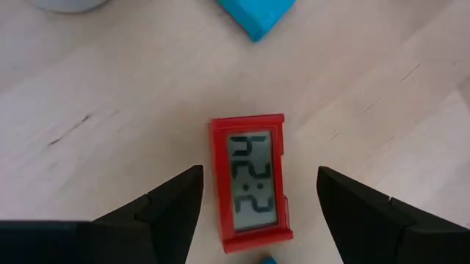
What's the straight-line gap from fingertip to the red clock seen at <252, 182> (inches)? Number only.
0.3
